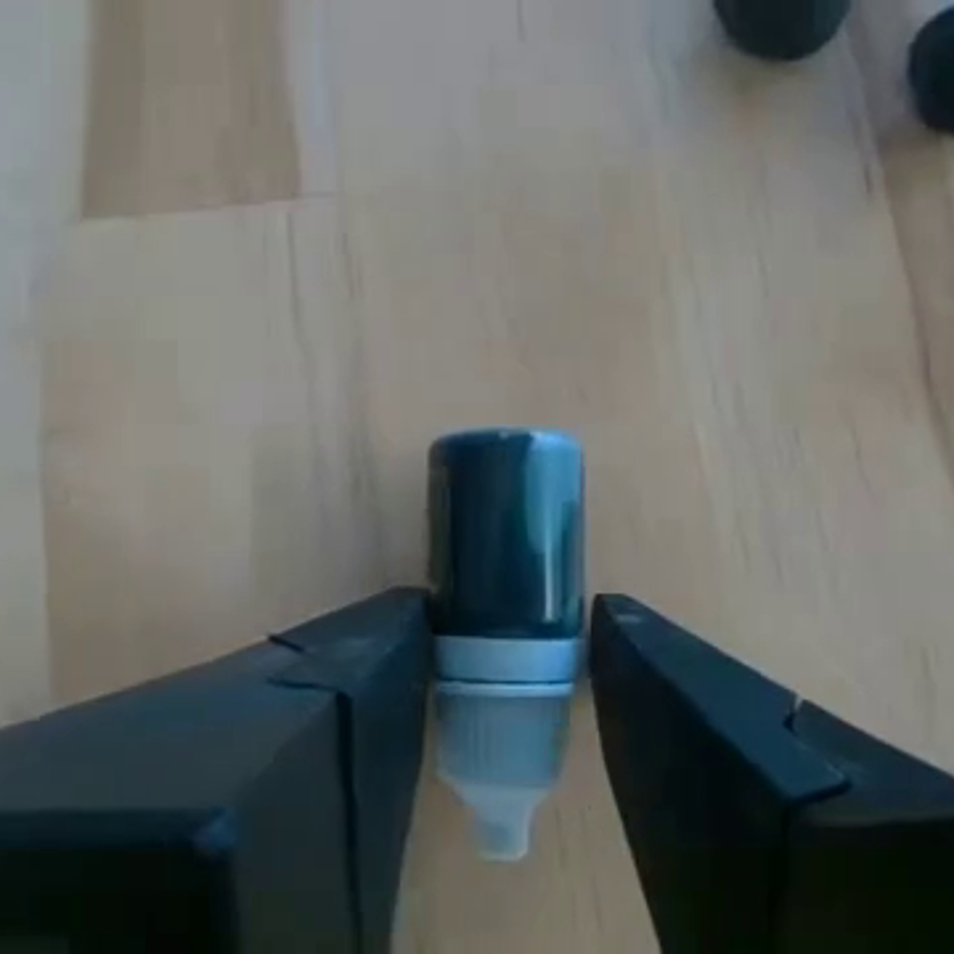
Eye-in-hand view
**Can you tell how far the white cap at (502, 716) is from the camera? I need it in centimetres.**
9.1 centimetres

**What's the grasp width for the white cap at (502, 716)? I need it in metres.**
0.013 metres

